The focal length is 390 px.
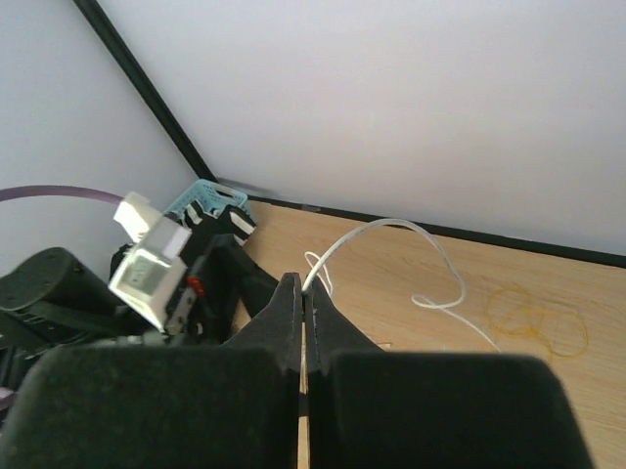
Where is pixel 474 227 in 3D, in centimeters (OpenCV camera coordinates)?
(31.4, -1.9, 75.5)

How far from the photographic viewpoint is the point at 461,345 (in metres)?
0.608

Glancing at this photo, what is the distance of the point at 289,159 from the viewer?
0.884 m

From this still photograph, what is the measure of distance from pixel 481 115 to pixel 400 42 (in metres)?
0.158

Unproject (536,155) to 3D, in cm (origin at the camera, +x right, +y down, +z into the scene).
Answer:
(33.0, -12.1, 56.8)

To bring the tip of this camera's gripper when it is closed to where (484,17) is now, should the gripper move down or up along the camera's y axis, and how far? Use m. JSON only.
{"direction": "up", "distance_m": 0.280}

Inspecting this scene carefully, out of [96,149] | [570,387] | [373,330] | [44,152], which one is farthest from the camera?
[96,149]

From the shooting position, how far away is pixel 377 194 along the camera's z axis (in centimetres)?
82.7

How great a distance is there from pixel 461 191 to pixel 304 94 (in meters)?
0.335

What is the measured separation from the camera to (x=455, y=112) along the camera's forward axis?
0.577m

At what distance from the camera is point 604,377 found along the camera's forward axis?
513mm

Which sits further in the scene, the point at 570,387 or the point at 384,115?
the point at 384,115

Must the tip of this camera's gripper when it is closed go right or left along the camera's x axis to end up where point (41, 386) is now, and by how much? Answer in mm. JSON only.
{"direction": "left", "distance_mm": 17}

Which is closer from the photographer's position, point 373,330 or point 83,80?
point 373,330

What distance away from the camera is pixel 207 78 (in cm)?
79.8

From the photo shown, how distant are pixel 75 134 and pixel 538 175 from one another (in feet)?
2.993

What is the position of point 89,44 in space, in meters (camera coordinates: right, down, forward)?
(-0.488, -0.417, 0.822)

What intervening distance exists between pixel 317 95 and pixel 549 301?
0.517 m

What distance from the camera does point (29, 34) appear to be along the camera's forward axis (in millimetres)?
735

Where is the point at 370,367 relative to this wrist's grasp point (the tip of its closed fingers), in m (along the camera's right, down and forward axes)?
(0.010, -0.007, -0.117)

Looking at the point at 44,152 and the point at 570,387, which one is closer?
the point at 570,387

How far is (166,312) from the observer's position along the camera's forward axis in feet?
0.870

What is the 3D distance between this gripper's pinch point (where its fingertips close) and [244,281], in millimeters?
215

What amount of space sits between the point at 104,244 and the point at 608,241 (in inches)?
40.92

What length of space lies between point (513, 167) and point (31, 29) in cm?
91.7

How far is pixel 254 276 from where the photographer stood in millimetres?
354

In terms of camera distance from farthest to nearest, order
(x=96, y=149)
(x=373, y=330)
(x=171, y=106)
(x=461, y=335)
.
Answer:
1. (x=171, y=106)
2. (x=96, y=149)
3. (x=373, y=330)
4. (x=461, y=335)
